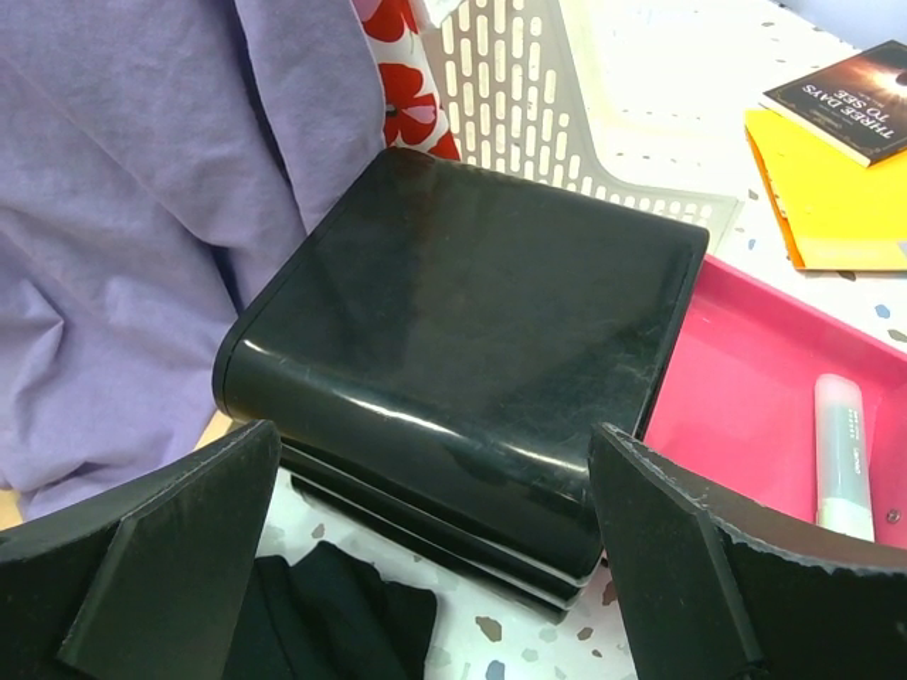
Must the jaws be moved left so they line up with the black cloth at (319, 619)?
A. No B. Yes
B
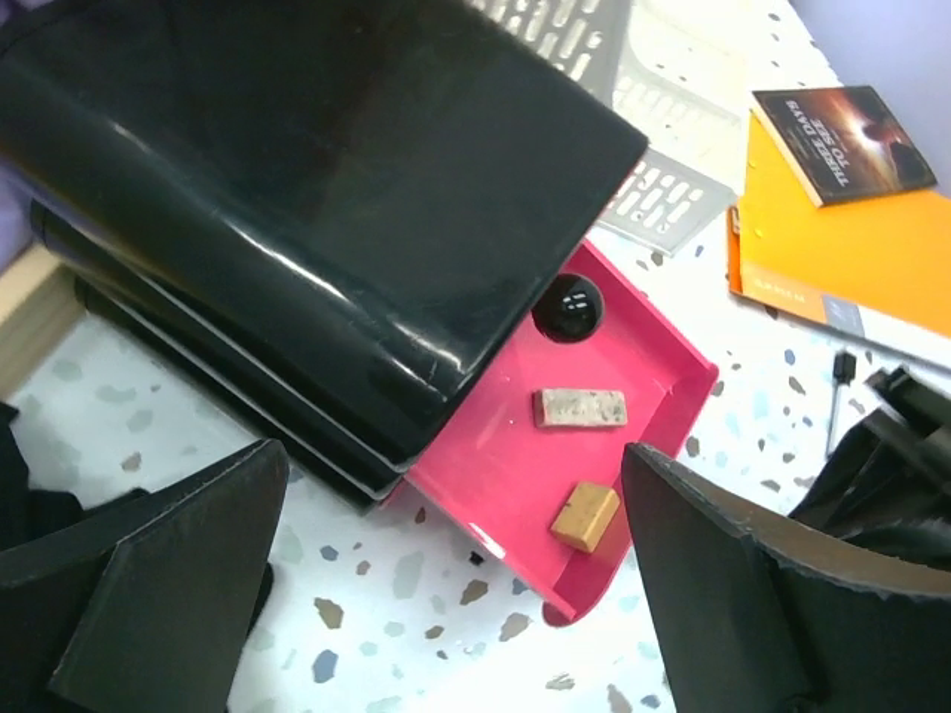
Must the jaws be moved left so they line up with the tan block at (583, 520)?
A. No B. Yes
A
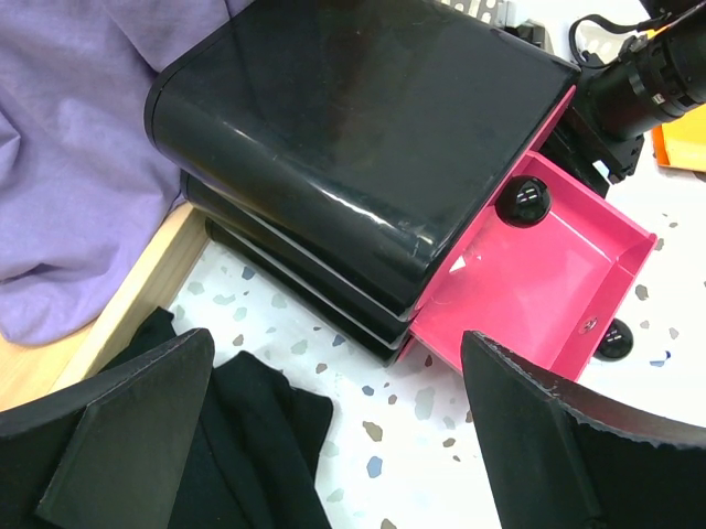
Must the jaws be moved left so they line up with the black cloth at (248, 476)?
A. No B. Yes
B
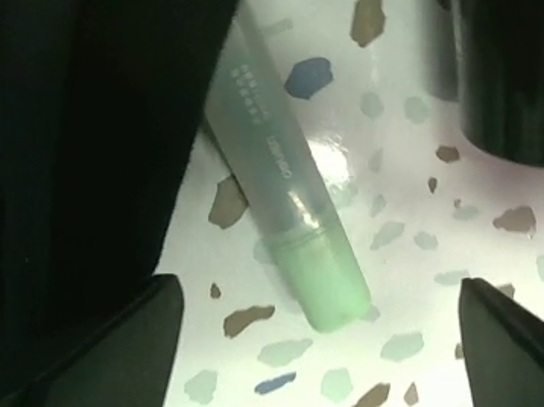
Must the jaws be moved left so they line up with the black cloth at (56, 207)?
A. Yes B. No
A
